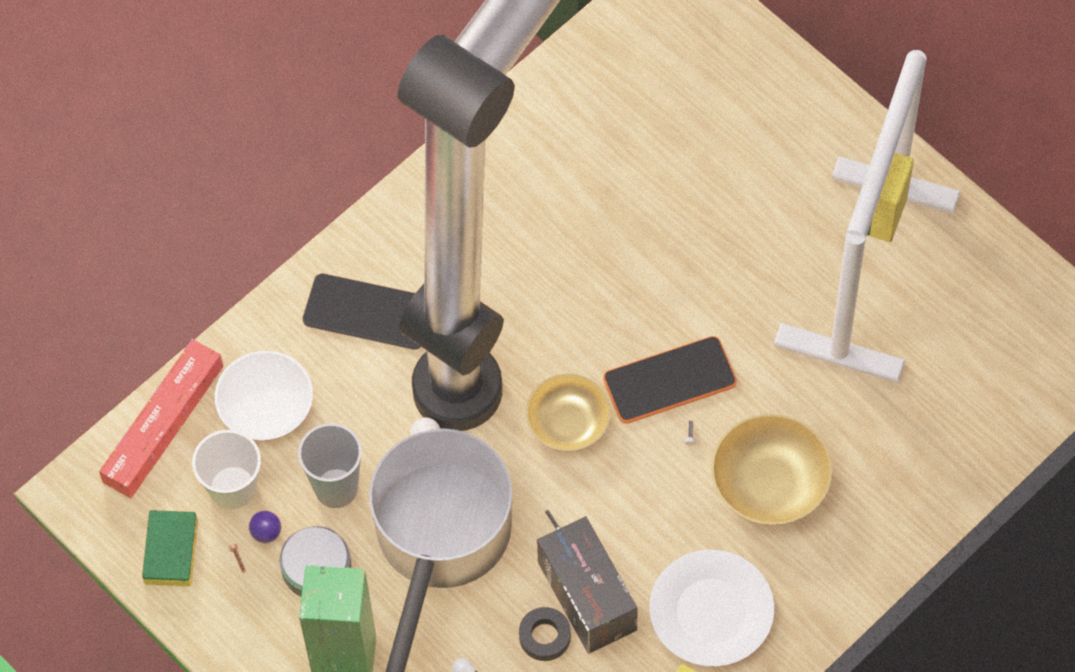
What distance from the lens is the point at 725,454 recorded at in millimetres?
4158

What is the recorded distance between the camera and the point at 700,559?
4.11m

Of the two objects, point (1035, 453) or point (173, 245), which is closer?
point (1035, 453)

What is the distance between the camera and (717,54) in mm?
4429

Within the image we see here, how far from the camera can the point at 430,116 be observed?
3.61 metres

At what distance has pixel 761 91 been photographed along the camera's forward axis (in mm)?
4403

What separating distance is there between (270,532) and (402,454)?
18.5 centimetres

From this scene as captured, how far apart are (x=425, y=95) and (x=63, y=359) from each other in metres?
1.76

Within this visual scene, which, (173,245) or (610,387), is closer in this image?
(610,387)

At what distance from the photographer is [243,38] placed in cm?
546.0

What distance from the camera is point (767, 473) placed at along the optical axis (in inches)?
163.99

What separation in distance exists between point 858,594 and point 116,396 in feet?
4.96

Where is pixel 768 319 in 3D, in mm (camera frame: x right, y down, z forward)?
(287, -20, 4261)

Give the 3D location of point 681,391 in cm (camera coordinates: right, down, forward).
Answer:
(17.7, 6.8, 421.1)

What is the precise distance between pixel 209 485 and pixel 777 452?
2.275 feet

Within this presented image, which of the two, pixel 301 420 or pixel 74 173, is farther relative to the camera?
pixel 74 173

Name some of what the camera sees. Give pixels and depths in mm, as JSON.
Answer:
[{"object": "can", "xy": [312, 553], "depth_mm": 4096}]

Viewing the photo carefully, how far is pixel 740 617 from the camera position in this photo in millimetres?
4084
